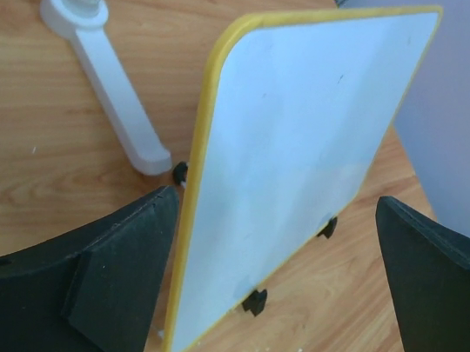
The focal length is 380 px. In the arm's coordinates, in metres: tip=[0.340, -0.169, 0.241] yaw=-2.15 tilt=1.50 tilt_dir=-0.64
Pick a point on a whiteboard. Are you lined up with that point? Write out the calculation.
Whiteboard: at (309, 70)
Spot straight below the gripper: (91, 299)
Error right in the image ≈ 0.033 m
Error up in the image ≈ 0.104 m
Image right, in the arm's axes = (cos(yaw), sin(yaw)) = (cos(-2.15), sin(-2.15)) = (-0.547, -0.837)
Image up, in the arm's axes = (-sin(yaw), cos(yaw)) = (0.837, -0.547)
Move = error right × image right + error up × image up = 0.033 × (-0.547, -0.837) + 0.104 × (0.837, -0.547) = (0.069, -0.085) m
Goal = tip + move = (0.340, -0.169) + (0.069, -0.085) = (0.409, -0.254) m
Length of the move = √(0.069² + (-0.085)²) = 0.109 m
Lined up (within 0.02 m)? 0.109 ≥ 0.02, so no
